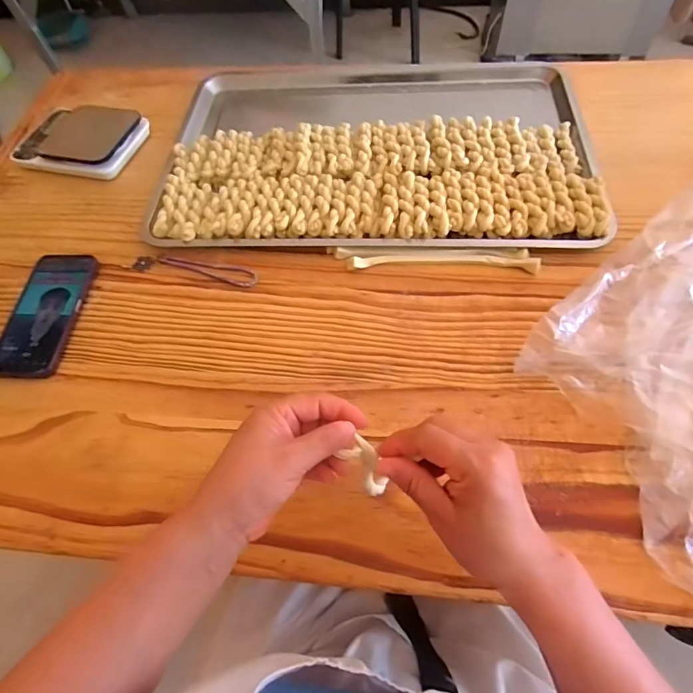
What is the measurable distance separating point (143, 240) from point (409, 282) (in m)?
0.332

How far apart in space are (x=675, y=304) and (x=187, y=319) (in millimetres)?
507

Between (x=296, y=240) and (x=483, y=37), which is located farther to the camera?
(x=483, y=37)

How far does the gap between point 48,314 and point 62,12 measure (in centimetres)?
215.1

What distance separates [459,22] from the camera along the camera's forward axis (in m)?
1.651

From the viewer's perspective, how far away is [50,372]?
47.3cm

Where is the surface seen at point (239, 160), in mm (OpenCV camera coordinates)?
(-140, -243, 581)

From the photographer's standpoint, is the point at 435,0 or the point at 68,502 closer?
the point at 68,502

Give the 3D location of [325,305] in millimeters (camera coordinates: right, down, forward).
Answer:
(-23, -46, 495)

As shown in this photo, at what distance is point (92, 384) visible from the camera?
467 millimetres

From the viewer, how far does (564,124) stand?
1.929ft

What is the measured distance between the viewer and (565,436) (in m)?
0.408

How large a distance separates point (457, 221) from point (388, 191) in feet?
0.300

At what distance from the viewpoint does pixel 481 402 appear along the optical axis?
432mm

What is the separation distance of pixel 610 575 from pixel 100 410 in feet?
1.588

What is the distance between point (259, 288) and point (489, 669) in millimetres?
431

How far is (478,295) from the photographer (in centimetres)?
49.1

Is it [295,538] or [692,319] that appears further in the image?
[692,319]

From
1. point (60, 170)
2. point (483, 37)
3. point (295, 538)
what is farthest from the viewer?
point (483, 37)

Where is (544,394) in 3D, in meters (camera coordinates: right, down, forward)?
(0.191, 0.046, 0.430)

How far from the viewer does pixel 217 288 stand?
0.517 meters

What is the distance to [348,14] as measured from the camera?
1772 millimetres

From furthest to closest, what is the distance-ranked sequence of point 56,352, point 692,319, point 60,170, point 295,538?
1. point 60,170
2. point 56,352
3. point 692,319
4. point 295,538
